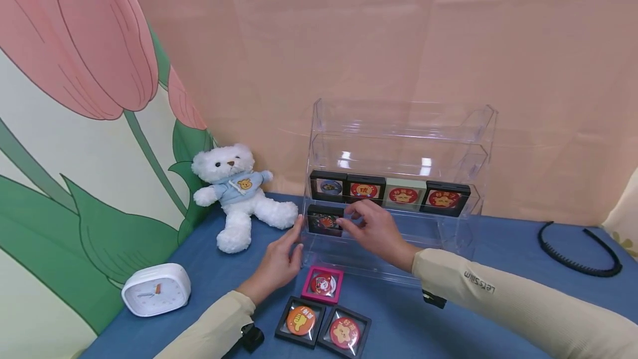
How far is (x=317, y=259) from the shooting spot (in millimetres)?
537

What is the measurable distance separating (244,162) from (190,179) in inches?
5.54

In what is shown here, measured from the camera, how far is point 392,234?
379 mm

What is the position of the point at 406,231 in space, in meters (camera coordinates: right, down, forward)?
(0.206, 0.143, 0.580)

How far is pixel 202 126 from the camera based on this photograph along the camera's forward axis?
61.9 cm

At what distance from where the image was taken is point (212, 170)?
585 mm

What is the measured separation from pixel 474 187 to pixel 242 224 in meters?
0.49

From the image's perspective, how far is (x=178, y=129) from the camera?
558mm

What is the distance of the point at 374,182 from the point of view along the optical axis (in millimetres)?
446

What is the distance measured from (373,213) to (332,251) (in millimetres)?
237

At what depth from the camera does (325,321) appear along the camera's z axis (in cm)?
40.8

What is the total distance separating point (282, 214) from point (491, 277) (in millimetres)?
429

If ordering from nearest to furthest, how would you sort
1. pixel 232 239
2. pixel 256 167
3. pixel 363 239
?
pixel 363 239 < pixel 232 239 < pixel 256 167

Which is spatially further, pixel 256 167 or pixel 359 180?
pixel 256 167

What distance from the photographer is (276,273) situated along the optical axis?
39.9 cm

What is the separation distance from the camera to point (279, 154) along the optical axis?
2.204 feet

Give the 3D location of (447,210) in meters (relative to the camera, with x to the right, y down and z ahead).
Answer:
(0.233, 0.065, 0.443)

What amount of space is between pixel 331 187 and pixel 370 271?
210 millimetres

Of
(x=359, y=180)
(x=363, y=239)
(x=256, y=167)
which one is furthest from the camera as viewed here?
(x=256, y=167)

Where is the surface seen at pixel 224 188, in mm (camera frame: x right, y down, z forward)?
(-250, 27, 598)

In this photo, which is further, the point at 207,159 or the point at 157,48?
the point at 207,159

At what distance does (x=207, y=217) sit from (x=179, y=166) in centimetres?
17.5
